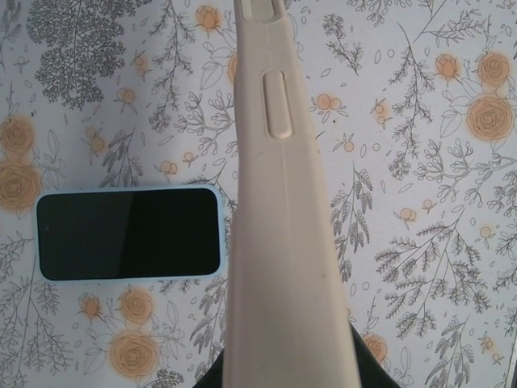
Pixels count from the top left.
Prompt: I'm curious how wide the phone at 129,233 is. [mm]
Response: Roughly 71 mm

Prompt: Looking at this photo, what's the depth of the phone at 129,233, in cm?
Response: Roughly 27.9 cm

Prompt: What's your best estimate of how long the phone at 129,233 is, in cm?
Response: Roughly 14.6 cm

